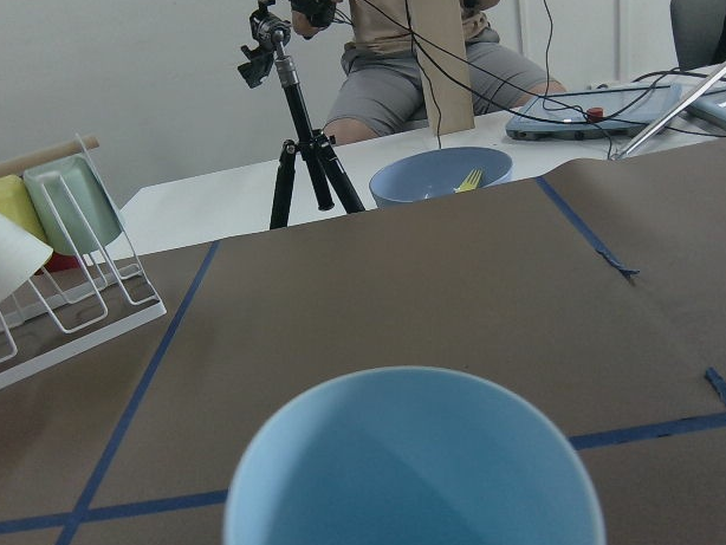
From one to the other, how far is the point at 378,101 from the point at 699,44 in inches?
38.62

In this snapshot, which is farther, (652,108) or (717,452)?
(652,108)

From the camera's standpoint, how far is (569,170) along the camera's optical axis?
64.0 centimetres

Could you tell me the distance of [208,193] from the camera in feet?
3.964

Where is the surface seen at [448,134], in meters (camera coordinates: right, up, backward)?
(0.188, 0.304, -1.207)

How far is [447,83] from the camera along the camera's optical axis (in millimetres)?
1157

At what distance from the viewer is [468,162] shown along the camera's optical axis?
32.13 inches

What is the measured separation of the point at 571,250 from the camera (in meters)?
0.496

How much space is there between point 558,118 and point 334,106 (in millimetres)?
611

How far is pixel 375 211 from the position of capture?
66.5 centimetres

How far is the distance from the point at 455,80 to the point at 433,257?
71.6 cm

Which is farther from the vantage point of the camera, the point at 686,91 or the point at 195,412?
the point at 686,91

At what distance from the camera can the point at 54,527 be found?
1.112ft

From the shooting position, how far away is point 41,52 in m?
2.265

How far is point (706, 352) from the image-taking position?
354 millimetres

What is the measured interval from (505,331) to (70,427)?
0.341 meters

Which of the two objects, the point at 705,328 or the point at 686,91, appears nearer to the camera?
the point at 705,328

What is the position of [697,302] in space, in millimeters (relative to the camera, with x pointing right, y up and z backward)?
(244, -22, -400)

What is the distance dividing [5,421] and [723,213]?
643 mm

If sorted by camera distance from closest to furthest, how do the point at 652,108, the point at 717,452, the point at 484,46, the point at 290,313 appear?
the point at 717,452 < the point at 290,313 < the point at 652,108 < the point at 484,46

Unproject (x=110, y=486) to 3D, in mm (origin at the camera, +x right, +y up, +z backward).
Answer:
(-165, -140, -360)

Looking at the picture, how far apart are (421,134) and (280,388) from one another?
3.138ft

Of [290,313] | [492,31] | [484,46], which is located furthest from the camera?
[492,31]
